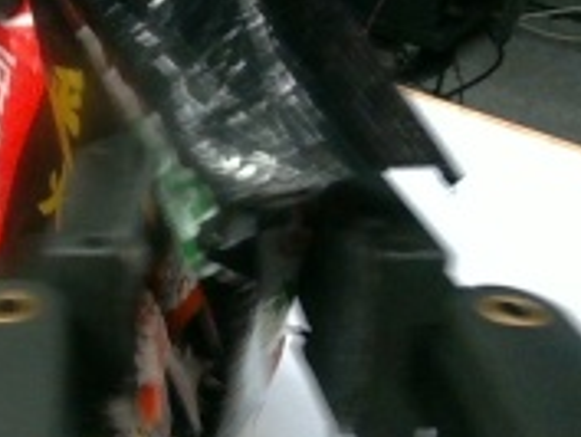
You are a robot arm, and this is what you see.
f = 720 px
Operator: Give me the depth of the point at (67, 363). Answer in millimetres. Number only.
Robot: 65
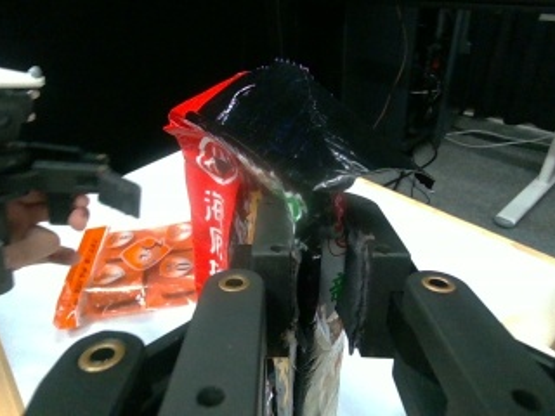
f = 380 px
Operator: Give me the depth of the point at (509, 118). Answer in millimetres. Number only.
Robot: 2001
